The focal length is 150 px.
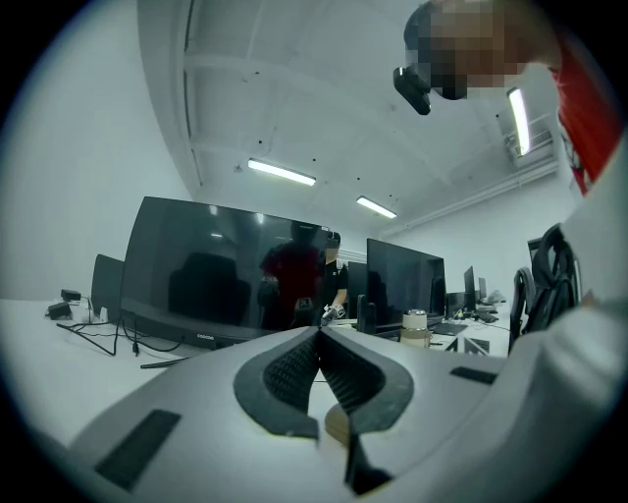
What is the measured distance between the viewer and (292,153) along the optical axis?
8.421ft

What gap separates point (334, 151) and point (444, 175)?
2.47m

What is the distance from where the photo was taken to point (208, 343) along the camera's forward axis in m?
0.29

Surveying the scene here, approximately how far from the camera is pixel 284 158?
2.67 metres

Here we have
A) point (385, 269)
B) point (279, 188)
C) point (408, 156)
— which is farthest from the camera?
point (279, 188)

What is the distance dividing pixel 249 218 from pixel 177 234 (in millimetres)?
214

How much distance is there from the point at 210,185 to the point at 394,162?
4276 mm

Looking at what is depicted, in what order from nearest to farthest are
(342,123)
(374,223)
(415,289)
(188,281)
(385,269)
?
(188,281) → (385,269) → (415,289) → (342,123) → (374,223)

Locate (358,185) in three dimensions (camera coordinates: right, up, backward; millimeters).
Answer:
(1014, 1533, -3200)

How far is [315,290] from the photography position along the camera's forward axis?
425mm

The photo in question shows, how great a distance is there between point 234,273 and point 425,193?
428.3 cm

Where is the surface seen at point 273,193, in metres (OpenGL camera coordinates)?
(-1.072, 1.492, -3.584)

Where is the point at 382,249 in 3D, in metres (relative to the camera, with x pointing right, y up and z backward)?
(0.263, 0.008, -0.550)

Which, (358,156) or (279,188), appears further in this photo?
(279,188)

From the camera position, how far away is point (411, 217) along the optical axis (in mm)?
3671

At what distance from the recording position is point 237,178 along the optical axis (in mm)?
3093

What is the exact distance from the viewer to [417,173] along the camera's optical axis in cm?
260.5

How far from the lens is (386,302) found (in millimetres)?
529

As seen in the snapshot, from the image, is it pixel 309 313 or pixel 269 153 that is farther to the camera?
pixel 269 153

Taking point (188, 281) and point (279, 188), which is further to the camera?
point (279, 188)

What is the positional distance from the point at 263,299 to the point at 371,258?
391mm

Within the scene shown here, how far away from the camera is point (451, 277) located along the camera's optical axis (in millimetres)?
2654

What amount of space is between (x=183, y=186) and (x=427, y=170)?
4.92 m
